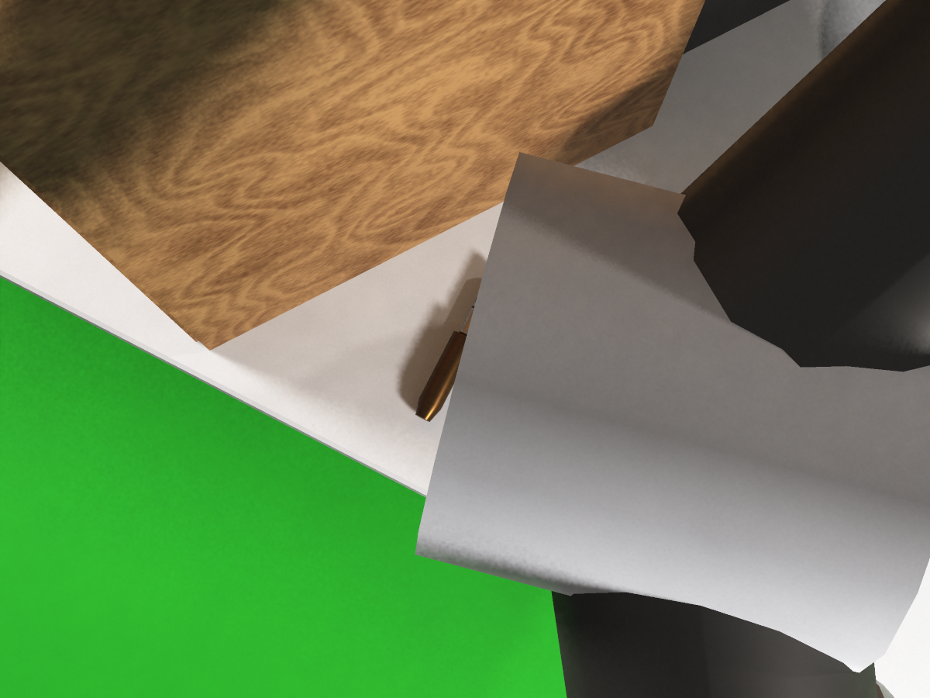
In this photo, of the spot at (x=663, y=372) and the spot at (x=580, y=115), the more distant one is the spot at (x=580, y=115).
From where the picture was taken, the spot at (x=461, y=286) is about 82.4 centimetres away.
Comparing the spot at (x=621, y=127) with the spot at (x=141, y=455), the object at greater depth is the spot at (x=141, y=455).
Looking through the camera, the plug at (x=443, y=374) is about 80.8 centimetres away.
